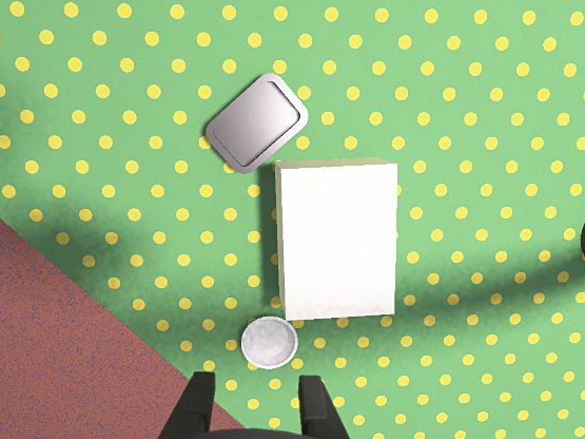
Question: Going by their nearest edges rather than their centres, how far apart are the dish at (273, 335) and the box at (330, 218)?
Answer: 2 cm

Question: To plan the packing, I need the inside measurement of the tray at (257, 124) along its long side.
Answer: 8 cm

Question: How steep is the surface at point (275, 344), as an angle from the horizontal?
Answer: 0°

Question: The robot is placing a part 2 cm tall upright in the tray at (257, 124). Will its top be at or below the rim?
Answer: no

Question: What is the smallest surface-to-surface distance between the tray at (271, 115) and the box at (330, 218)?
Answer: 1 cm

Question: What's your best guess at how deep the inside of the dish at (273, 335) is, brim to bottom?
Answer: 1 cm

